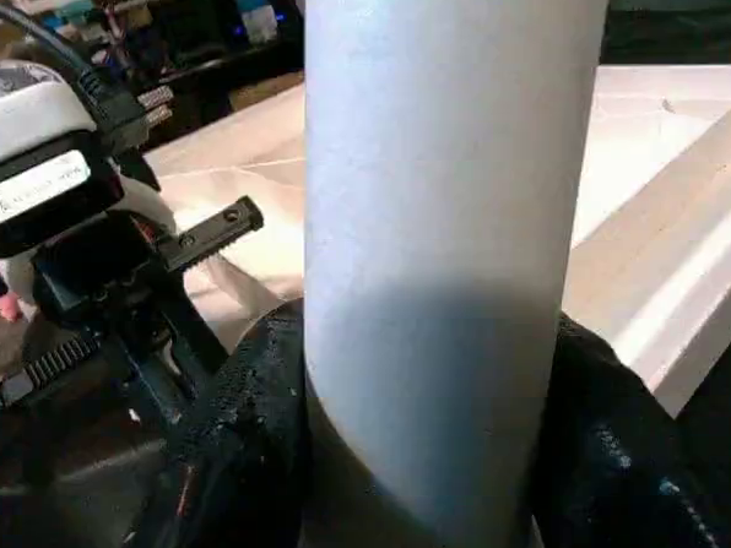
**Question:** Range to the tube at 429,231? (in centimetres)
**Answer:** 6.4 centimetres.

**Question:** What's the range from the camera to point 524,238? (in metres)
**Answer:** 0.066 metres.

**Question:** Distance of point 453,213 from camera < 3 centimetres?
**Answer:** No.

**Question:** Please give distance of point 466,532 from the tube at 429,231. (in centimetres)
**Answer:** 4.9 centimetres.

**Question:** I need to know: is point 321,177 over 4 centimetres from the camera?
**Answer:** Yes.

